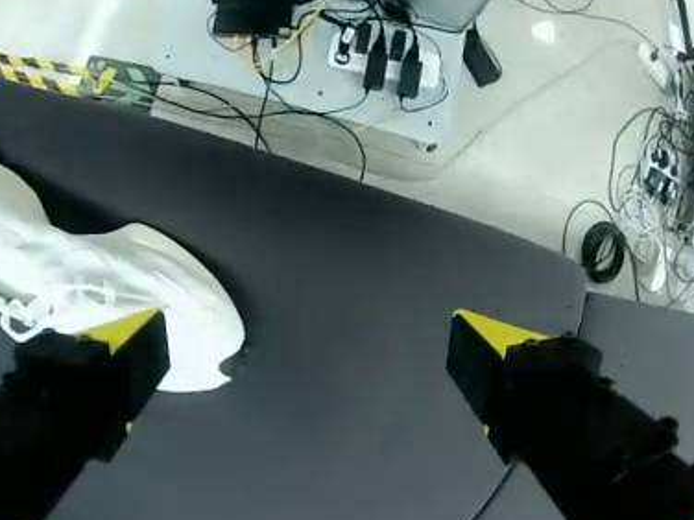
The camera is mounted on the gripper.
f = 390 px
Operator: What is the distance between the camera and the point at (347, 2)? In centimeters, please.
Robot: About 81.8 cm from the camera.
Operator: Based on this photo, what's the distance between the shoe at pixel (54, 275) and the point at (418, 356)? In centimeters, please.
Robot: The distance is about 24.7 cm.
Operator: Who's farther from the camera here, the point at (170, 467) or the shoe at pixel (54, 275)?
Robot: The point at (170, 467) is deeper.
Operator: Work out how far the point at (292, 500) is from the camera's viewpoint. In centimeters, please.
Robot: About 29.7 cm.
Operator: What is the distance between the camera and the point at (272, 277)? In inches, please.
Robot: Approximately 10.5 in.
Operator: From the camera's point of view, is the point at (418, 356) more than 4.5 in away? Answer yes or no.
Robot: yes
